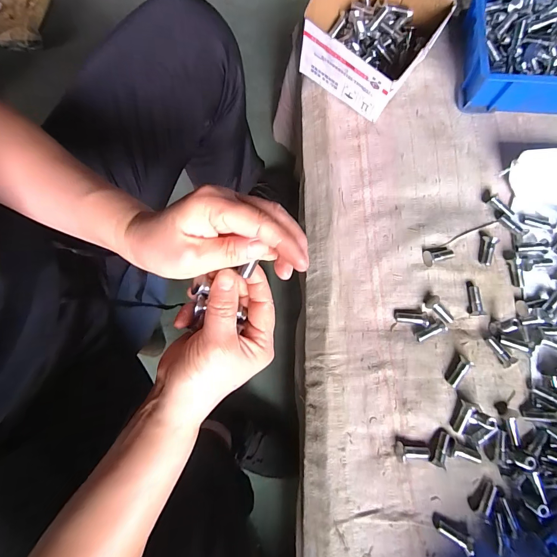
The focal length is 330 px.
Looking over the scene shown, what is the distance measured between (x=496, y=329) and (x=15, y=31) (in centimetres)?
113.4

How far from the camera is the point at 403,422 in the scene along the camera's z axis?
0.383 m

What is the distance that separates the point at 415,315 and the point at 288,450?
359 millimetres

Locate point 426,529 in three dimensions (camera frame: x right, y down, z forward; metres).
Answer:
(0.157, 0.261, 0.374)

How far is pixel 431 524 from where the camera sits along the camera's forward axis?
373 mm

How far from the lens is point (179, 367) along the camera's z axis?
0.796 ft

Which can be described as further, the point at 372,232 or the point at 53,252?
the point at 372,232

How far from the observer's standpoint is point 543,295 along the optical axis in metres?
0.398

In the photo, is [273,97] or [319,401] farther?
[273,97]

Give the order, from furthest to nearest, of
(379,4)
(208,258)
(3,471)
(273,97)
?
(273,97) → (379,4) → (3,471) → (208,258)

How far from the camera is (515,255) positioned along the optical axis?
399 mm

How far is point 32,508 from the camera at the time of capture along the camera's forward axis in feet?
1.043

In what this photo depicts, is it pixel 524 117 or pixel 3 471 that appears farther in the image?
pixel 524 117

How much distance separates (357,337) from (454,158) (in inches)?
10.66

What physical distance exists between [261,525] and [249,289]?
0.567m

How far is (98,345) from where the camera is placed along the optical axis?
432 mm

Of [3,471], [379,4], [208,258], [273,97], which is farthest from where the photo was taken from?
[273,97]

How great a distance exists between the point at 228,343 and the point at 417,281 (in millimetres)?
262

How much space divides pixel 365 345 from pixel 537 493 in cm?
22.4

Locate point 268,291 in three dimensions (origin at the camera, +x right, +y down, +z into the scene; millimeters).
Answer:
(-7, 9, 269)

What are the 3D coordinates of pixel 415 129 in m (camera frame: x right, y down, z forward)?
(0.186, -0.202, 0.423)

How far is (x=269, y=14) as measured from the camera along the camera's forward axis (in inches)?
31.44

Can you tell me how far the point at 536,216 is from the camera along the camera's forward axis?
0.405 metres
